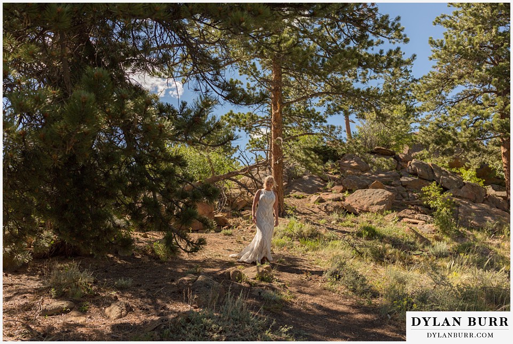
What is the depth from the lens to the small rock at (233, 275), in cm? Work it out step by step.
Edges: (223, 272), (244, 277)
Physical size parallel to the image plane: about 36.4 cm
Size in pixels = sqrt((244 - 223)^2 + (277 - 272)^2) = 22 px
Focal length: about 370 px
Distance = focal length * physical size / size in pixels = 370 * 36.4 / 22 = 612.2 cm
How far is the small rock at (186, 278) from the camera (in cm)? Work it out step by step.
Edges: (179, 284), (196, 275)
Physical size parallel to the image plane: about 30.9 cm
Size in pixels = sqrt((196 - 179)^2 + (284 - 275)^2) = 19 px
Distance = focal length * physical size / size in pixels = 370 * 30.9 / 19 = 601.7 cm
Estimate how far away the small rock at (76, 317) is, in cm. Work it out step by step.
Edges: (66, 316), (87, 319)
Physical size parallel to the image plane: about 25.2 cm
Size in pixels = sqrt((87 - 66)^2 + (319 - 316)^2) = 21 px
Distance = focal length * physical size / size in pixels = 370 * 25.2 / 21 = 444.0 cm
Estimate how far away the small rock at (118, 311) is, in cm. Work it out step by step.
Edges: (104, 314), (130, 306)
Physical size parallel to the image plane: about 33.7 cm
Size in pixels = sqrt((130 - 104)^2 + (314 - 306)^2) = 27 px
Distance = focal length * physical size / size in pixels = 370 * 33.7 / 27 = 461.8 cm
